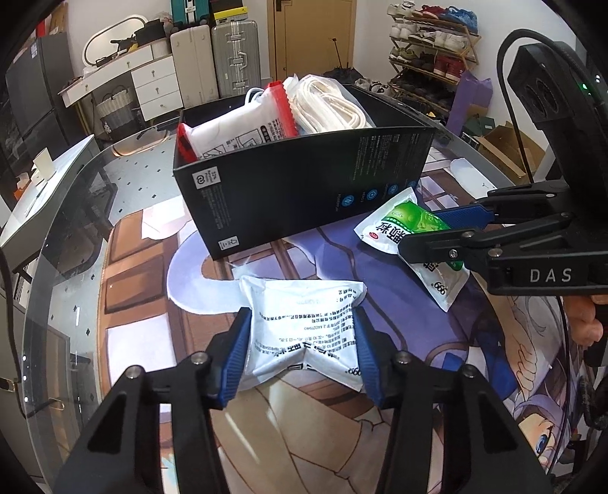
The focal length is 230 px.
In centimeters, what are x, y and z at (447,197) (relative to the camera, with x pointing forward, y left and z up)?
(19.7, -14.5, 5.5)

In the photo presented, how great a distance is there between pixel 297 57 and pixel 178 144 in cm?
248.0

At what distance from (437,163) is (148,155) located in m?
1.49

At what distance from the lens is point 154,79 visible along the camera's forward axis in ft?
3.56

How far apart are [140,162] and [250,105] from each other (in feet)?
4.71

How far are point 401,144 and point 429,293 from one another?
0.328ft

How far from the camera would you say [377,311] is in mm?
129

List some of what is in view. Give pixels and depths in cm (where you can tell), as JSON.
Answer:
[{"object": "red-edged white packet", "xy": [247, 129], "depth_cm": 10.5}, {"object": "glass table", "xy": [76, 213]}, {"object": "shoe rack", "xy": [429, 46]}, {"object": "white medicine pouch", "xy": [304, 327], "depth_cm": 11.5}, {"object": "box", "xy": [304, 190], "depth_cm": 13.5}, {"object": "printed mat", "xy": [380, 418], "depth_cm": 9.3}]

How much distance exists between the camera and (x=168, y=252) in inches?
6.07

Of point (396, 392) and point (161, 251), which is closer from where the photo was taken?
point (396, 392)

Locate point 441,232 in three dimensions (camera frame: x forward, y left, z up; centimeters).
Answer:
(10.9, -7.5, 1.1)

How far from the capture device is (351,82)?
1716 mm

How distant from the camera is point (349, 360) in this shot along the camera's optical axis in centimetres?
10.2

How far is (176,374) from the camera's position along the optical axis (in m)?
0.06

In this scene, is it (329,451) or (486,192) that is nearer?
(329,451)

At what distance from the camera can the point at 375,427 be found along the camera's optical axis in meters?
0.09

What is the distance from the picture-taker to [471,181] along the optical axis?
0.22 meters

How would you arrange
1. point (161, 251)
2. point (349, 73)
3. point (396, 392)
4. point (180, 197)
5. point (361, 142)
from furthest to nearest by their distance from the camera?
point (349, 73) → point (180, 197) → point (161, 251) → point (361, 142) → point (396, 392)
